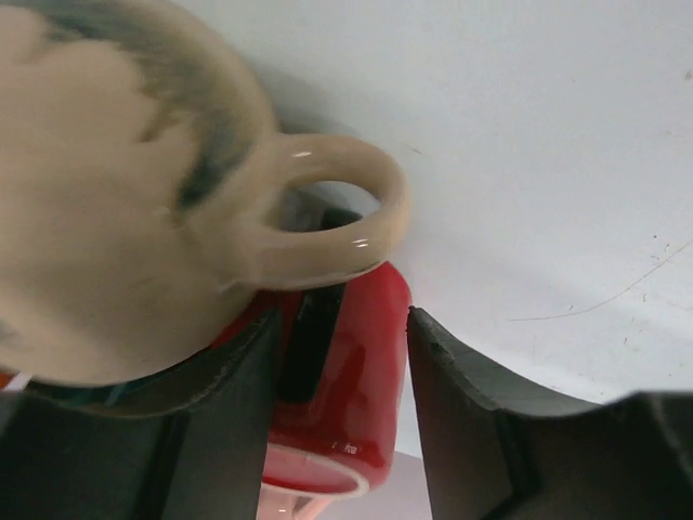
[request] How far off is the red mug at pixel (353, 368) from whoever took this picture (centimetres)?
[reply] about 13.8cm
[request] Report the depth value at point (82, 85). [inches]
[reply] about 3.1in
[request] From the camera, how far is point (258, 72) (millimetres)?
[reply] about 129mm
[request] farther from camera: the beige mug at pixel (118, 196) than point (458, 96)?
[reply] no
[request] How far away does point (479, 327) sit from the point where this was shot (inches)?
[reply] about 8.6in
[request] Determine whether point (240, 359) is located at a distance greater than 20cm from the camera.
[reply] no
